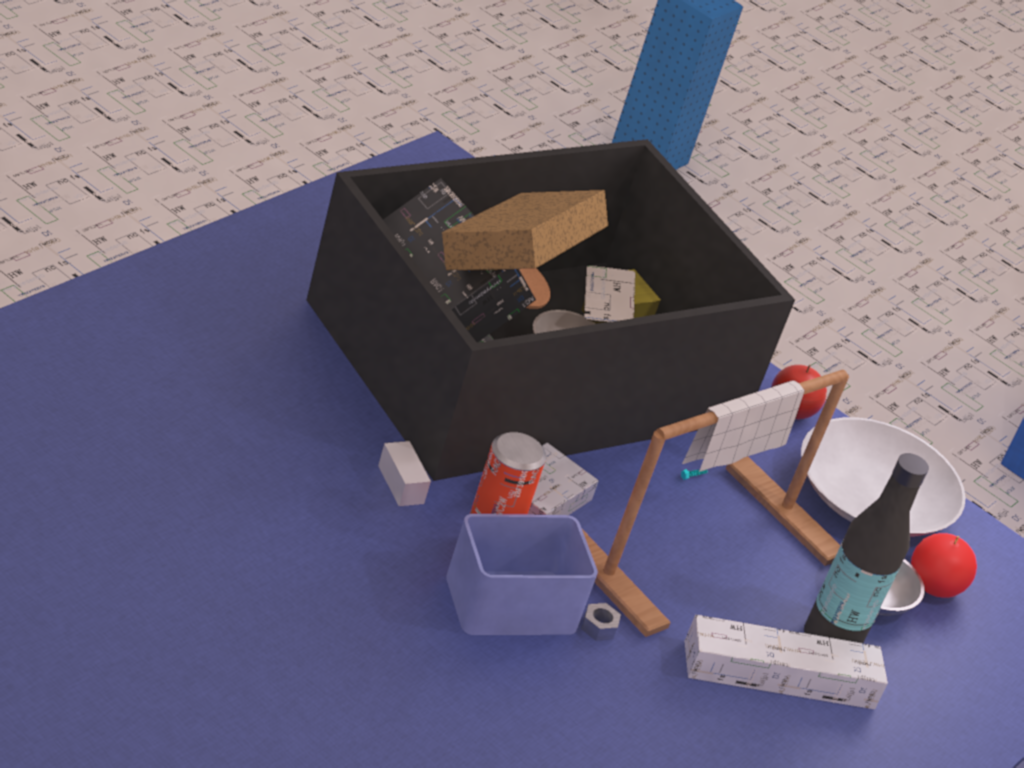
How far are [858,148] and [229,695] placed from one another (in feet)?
8.475

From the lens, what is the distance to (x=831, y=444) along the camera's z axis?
2452mm

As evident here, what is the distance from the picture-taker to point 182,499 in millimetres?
2158

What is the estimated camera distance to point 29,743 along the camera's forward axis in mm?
1882

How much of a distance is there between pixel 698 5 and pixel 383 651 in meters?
2.028

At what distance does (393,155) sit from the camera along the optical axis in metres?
2.720

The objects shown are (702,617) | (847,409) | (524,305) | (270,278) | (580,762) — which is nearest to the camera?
(580,762)

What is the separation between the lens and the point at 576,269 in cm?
262.1

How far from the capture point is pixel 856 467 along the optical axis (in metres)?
2.455

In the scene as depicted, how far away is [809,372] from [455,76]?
178.9 cm

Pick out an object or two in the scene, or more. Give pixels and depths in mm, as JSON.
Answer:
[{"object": "card", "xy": [609, 294], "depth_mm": 2502}, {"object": "box", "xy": [524, 230], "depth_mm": 2213}]

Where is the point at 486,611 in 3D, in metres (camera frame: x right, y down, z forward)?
(-0.024, 0.211, 2.095)

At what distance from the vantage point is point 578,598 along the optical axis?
211.4cm

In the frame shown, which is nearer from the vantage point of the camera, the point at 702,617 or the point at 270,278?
the point at 702,617

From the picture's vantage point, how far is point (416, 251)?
2.320 m

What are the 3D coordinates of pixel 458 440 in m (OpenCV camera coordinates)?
(-0.053, 0.056, 2.247)

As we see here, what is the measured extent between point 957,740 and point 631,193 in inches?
29.82

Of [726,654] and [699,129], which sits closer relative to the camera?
[726,654]
